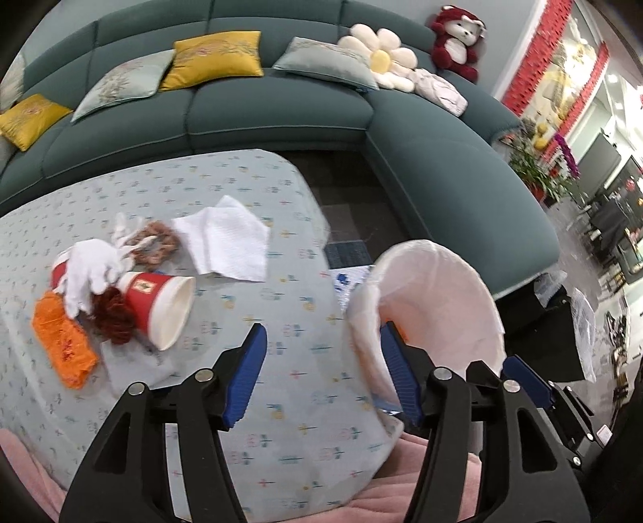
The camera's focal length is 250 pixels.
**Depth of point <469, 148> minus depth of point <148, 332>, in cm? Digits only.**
57.4

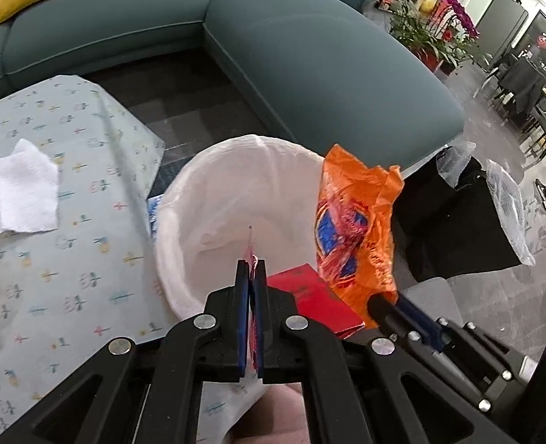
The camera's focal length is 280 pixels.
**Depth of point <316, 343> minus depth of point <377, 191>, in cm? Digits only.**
-14.4

